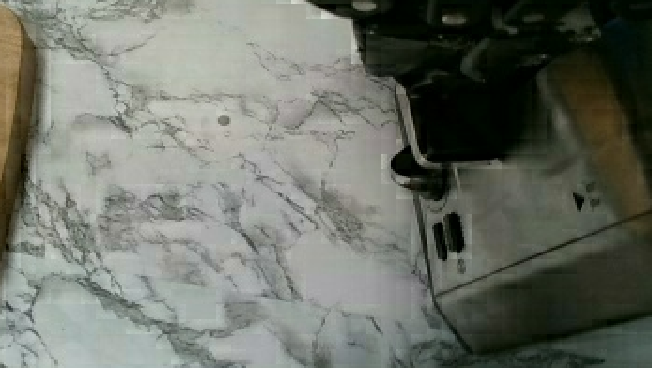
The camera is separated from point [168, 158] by 11.4 inches.
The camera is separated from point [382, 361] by 10.8 inches.
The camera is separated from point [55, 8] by 12.1 inches.
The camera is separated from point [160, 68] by 12.0 inches.
